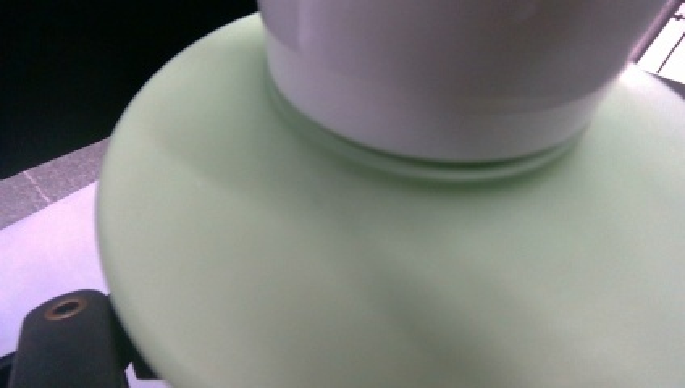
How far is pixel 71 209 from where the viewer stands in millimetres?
371

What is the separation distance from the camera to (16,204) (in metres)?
1.168

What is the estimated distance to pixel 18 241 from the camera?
1.122 ft

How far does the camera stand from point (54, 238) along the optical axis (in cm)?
34.7

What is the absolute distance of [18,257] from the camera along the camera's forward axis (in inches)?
13.03

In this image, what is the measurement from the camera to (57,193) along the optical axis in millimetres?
1211

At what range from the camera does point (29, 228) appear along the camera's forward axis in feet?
1.157
